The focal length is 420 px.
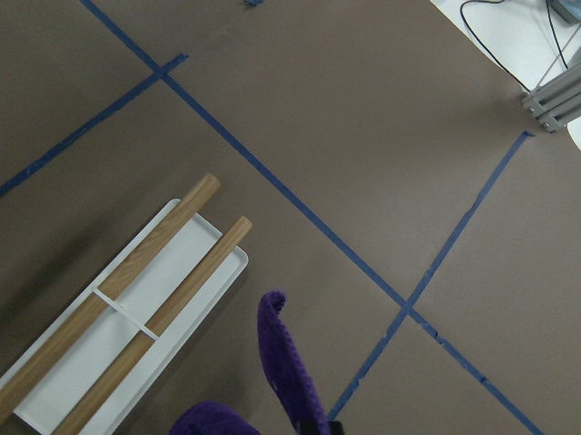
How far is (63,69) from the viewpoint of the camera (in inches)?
18.35

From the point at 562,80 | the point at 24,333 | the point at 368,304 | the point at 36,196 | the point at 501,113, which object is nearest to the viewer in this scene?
the point at 24,333

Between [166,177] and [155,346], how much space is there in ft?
0.593

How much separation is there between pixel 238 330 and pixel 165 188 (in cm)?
17.3

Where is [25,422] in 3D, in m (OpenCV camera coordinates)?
(-0.238, 0.182, 0.376)

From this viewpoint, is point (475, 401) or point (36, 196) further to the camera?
point (475, 401)

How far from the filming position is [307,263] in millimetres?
489

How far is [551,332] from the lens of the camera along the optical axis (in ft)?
1.840

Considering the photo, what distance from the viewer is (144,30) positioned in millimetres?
505

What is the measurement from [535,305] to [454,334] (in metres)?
0.136

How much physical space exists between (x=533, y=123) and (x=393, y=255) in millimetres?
334

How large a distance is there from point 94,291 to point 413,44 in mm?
542

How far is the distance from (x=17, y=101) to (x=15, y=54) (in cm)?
5.7

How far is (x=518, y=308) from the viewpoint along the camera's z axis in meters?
0.556

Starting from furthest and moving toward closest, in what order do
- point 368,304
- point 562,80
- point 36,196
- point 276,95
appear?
1. point 562,80
2. point 276,95
3. point 368,304
4. point 36,196

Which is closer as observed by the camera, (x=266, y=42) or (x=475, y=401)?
(x=475, y=401)

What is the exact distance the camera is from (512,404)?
1.697ft

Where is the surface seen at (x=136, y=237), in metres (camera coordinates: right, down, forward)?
(-0.160, 0.019, 0.439)

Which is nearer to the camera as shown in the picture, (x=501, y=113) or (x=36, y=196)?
(x=36, y=196)

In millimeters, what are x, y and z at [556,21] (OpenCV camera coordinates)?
(563, -423, 891)

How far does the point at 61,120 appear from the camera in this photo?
1.484 ft

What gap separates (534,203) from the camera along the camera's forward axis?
1.994ft

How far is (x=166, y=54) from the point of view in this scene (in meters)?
0.506
